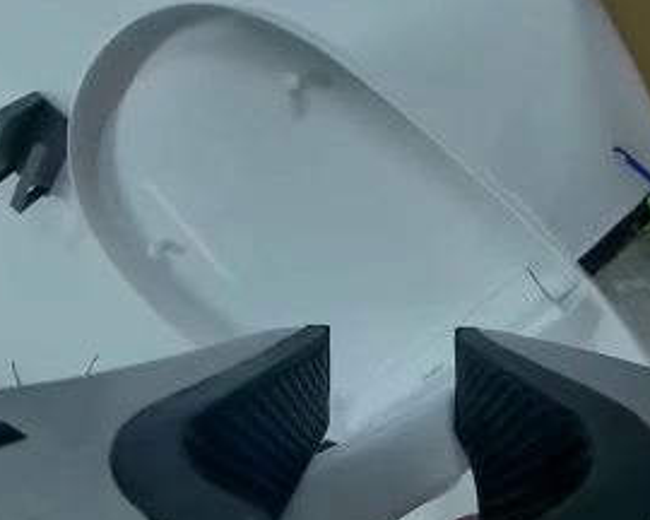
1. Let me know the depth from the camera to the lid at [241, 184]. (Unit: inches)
The range from the camera to the lid at [241, 184] is 14.4 inches.
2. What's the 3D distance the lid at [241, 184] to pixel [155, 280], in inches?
Going straight from the lid at [241, 184] to pixel [155, 280] covers 6.5 inches.
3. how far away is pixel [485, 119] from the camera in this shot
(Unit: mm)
In camera coordinates, pixel [485, 119] has a depth of 480 millimeters.
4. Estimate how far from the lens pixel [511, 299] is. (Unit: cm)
The camera sees pixel [511, 299] at a depth of 37.8 centimeters.
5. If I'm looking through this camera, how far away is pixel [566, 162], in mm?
Pixel [566, 162] has a depth from the camera of 528 millimeters.
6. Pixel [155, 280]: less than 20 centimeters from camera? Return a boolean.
false
